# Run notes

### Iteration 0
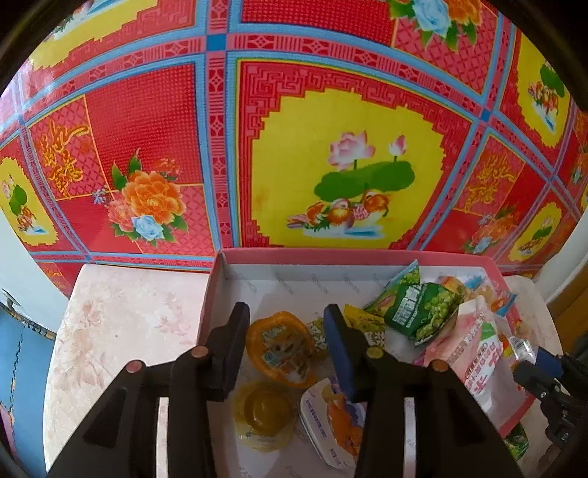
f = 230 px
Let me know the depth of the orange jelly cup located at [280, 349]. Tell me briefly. Depth: 11.5 centimeters.

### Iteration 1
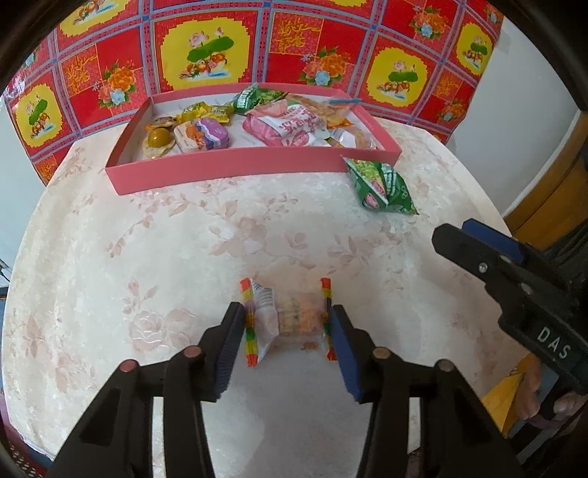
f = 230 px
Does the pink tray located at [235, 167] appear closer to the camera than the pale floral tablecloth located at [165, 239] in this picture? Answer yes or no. No
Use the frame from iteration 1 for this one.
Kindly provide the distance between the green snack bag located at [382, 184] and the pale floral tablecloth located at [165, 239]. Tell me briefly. Straight line: 16.8 centimeters.
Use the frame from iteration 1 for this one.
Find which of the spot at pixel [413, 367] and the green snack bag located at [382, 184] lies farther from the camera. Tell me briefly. The farther one is the green snack bag located at [382, 184].
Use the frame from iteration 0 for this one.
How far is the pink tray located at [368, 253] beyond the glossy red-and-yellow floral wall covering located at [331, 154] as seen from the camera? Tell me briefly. Looks like 5.5 centimeters.
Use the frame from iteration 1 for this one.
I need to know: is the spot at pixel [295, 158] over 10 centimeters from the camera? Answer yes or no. Yes
